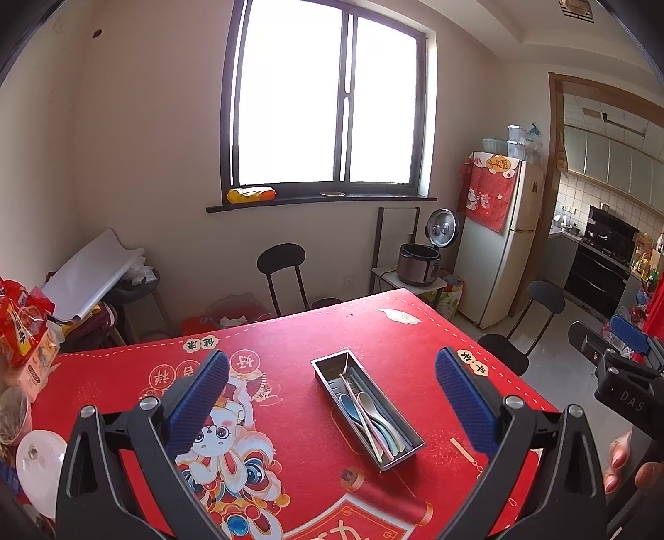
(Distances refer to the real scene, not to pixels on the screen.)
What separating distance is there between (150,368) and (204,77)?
1253 mm

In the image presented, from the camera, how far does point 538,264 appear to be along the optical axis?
71.78 inches

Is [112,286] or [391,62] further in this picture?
[391,62]

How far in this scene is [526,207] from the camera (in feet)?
4.543

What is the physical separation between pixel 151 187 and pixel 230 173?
1.439ft

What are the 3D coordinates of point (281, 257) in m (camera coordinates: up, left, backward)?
(0.085, 0.220, -1.158)

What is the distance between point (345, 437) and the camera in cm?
40.9

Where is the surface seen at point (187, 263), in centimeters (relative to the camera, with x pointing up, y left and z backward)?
(6.7, 74.8, -119.8)

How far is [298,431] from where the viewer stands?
417 millimetres

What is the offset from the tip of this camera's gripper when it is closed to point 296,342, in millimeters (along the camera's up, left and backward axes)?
(-138, 86, -515)

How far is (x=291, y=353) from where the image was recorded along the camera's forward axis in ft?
1.997

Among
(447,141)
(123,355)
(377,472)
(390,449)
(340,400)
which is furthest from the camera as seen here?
(447,141)

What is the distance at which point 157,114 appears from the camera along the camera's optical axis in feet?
2.698

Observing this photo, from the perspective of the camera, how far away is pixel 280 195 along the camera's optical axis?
4.454 feet

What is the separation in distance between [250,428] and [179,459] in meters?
0.159

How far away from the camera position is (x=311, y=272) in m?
1.582

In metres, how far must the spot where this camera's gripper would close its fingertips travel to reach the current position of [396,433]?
0.384

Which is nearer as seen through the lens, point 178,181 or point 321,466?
point 321,466

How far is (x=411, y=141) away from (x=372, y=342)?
1.640m

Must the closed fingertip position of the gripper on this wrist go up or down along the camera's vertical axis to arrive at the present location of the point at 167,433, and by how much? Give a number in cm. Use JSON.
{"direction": "down", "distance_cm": 1.8}

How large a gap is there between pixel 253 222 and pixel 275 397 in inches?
39.39

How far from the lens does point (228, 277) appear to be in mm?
1338

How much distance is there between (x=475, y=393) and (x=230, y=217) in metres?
1.315

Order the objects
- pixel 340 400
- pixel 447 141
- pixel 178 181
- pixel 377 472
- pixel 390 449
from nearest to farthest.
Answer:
pixel 377 472, pixel 390 449, pixel 340 400, pixel 178 181, pixel 447 141

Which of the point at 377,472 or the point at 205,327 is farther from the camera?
the point at 205,327

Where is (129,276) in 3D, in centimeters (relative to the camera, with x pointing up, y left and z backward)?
(-0.1, 87.3, -86.1)

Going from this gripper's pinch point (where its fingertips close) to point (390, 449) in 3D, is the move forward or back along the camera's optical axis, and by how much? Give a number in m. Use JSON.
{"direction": "forward", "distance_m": 0.241}
